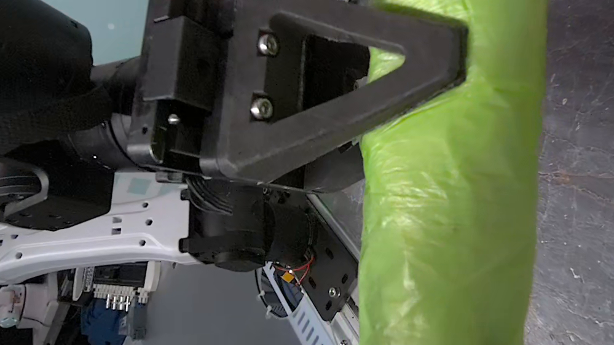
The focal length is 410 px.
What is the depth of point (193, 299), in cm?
66.7
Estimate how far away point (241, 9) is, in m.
0.143
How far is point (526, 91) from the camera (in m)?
0.119
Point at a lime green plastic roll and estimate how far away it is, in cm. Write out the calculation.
Pixel: (447, 248)
Edge pixels: (365, 171), (536, 181)
Span in pixels = √((536 − 365)² + (181 − 171)²) = 171 px
True span ≈ 5.0 cm
Depth = focal length × true span / span in pixels = 410 × 5.0 / 171 = 12.0 cm
